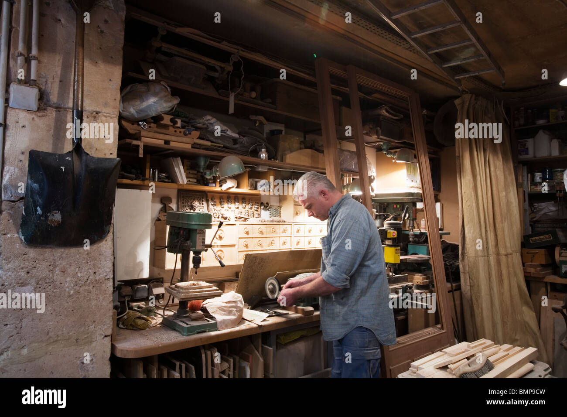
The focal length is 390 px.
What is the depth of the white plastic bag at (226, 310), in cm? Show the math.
Opposite edges: (206, 308), (242, 296)
Actual size: about 22.9 cm
Apparent size = sqrt((242 - 206)^2 + (308 - 296)^2) = 38 px
Distance = focal length * actual size / apparent size = 390 * 22.9 / 38 = 235.0 cm
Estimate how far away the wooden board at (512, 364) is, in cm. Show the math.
Opposite edges: (483, 378), (535, 347)
Actual size: about 37.0 cm
Apparent size = sqrt((535 - 483)^2 + (378 - 347)^2) = 61 px
Distance = focal length * actual size / apparent size = 390 * 37.0 / 61 = 236.6 cm
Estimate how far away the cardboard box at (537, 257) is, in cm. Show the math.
Opposite edges: (521, 256), (552, 256)
Actual size: about 31.8 cm
Apparent size = 552 - 521 = 31 px
Distance = focal length * actual size / apparent size = 390 * 31.8 / 31 = 400.1 cm
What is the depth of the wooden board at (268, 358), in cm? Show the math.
Opposite edges: (267, 345), (267, 377)
Actual size: about 20.1 cm
Apparent size = 377 - 345 = 32 px
Distance = focal length * actual size / apparent size = 390 * 20.1 / 32 = 245.0 cm
